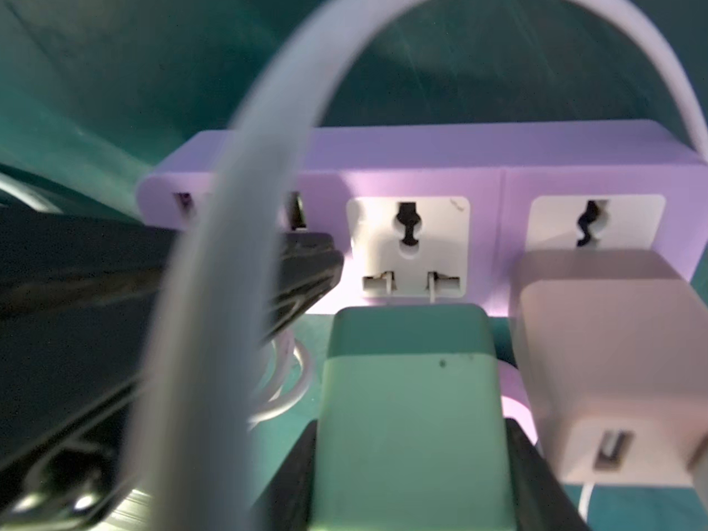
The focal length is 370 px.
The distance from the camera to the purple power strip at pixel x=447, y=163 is 9.6 centimetres.
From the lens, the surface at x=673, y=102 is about 9.9 centimetres away.
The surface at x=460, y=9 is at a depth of 9.8 centimetres.
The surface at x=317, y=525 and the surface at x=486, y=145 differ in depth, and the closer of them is the surface at x=317, y=525.
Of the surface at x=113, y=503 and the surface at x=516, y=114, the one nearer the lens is the surface at x=113, y=503.
